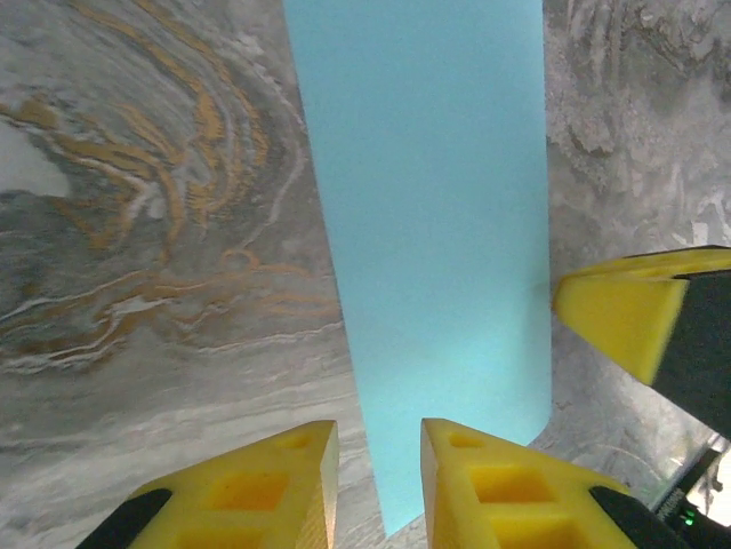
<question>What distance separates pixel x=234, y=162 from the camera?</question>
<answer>10.5 cm</answer>
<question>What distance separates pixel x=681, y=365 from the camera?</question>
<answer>13.6 cm</answer>
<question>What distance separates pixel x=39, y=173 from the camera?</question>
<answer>8.4 cm</answer>
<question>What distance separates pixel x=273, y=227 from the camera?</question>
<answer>11.4 cm</answer>
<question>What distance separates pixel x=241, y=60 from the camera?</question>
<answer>10.2 cm</answer>
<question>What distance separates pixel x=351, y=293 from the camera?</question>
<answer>13.3 cm</answer>
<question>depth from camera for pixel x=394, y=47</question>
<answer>12.6 cm</answer>
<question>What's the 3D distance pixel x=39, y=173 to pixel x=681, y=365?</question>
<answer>17.2 cm</answer>
